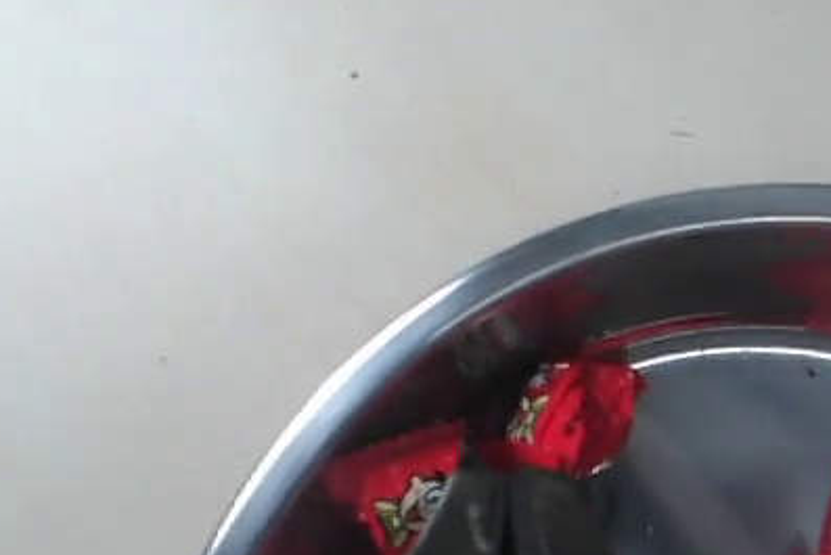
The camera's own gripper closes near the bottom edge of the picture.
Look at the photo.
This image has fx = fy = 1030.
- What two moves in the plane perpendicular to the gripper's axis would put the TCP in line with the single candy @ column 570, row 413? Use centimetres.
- right 1.2 centimetres, down 2.3 centimetres
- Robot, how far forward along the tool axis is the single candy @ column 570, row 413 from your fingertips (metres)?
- about 0.074 metres
